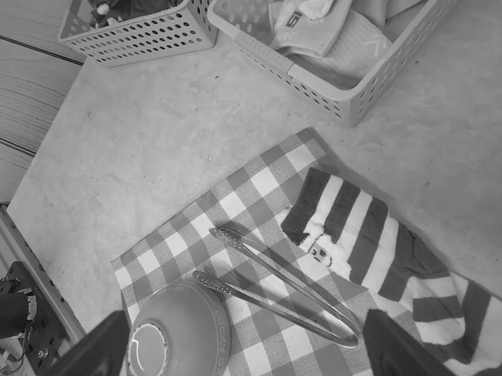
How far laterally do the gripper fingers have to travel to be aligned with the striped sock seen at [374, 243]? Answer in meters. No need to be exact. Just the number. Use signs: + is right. 0.11
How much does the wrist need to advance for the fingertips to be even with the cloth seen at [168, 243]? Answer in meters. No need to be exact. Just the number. 0.18
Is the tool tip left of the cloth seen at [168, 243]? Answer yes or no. no
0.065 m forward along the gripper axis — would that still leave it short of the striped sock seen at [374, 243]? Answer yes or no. yes
